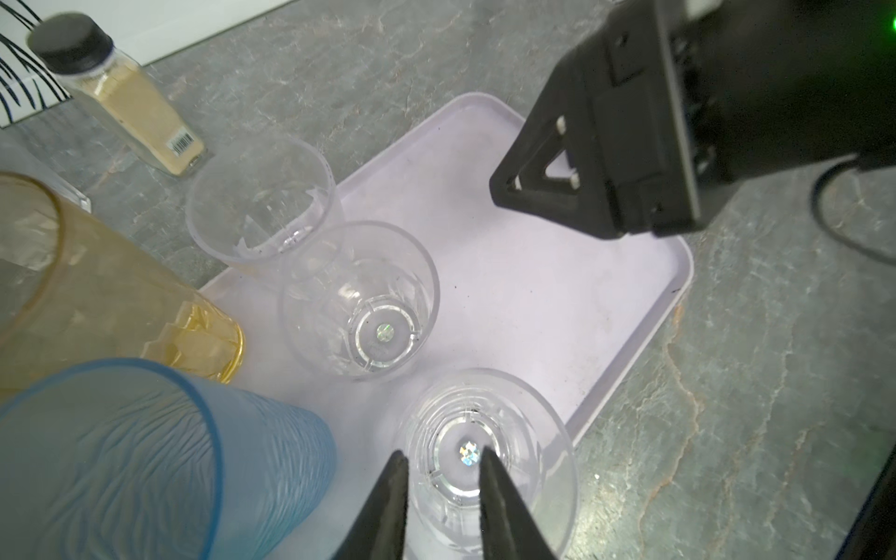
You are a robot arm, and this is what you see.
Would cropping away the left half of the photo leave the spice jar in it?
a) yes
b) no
b
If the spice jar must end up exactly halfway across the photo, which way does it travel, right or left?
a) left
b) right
b
